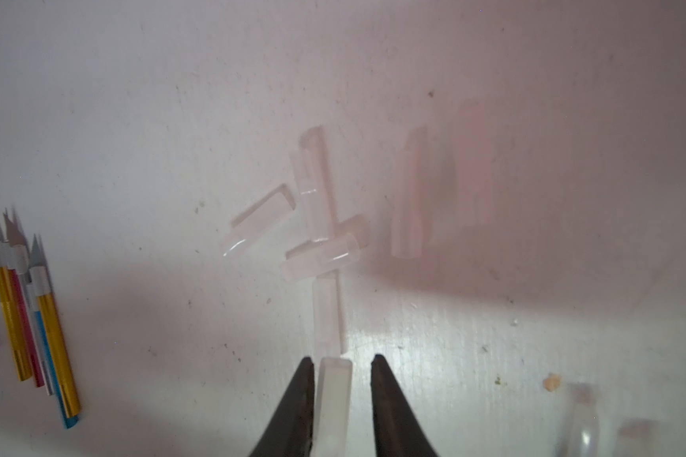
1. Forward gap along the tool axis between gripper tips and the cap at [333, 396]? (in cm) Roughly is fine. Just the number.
3
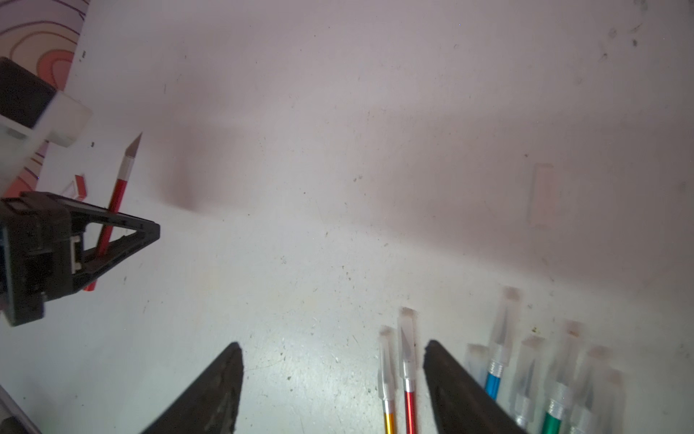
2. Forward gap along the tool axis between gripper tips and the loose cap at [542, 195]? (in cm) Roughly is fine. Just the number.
11
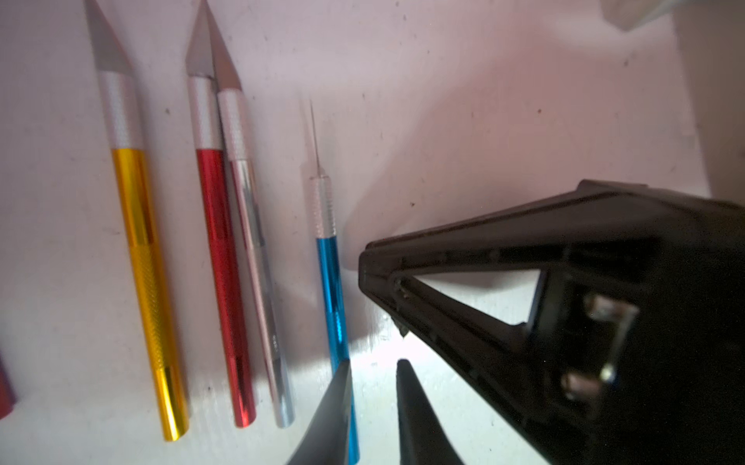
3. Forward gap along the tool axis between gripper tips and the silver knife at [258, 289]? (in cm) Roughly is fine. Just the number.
1
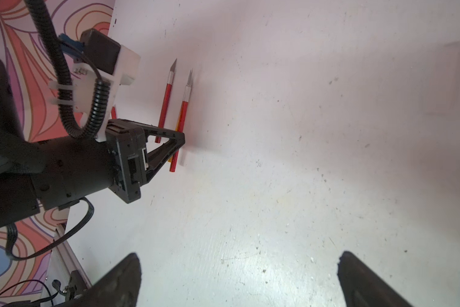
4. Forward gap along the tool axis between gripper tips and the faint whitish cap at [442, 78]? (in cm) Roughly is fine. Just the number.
9
